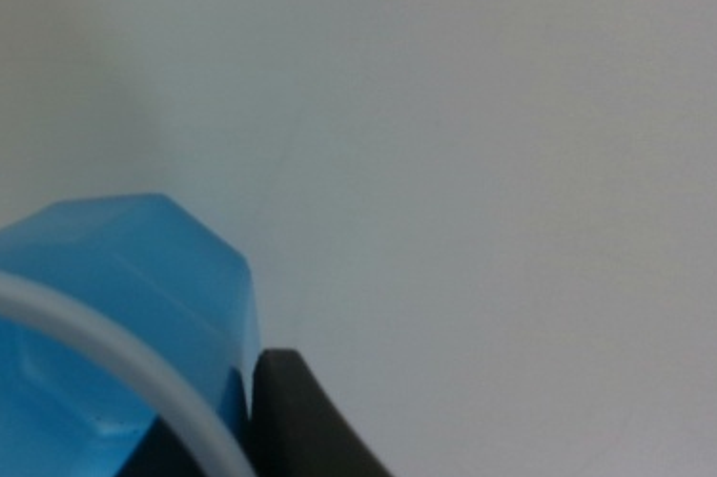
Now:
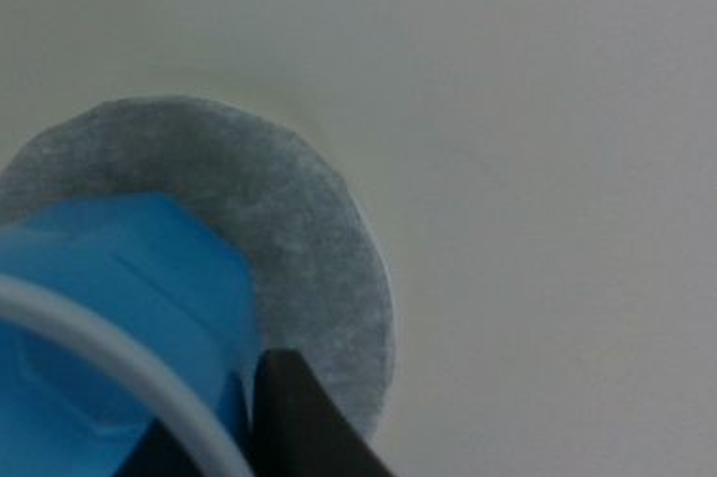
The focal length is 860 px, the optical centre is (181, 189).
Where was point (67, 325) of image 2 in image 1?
moved
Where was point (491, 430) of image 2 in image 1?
out of view
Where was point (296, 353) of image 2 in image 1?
on the gripper
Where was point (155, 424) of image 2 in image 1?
on the gripper
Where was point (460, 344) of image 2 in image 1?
out of view
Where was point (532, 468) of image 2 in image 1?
out of view
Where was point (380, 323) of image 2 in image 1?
out of view
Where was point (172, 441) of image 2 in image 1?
on the gripper
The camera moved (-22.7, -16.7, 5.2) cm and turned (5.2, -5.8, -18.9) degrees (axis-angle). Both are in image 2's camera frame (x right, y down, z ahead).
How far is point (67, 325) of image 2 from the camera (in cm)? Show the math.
In image 1: it moved, so can't triangulate
Depth: about 14.6 cm
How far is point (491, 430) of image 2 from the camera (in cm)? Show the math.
In image 1: out of view, so can't triangulate
Depth: about 15.5 cm
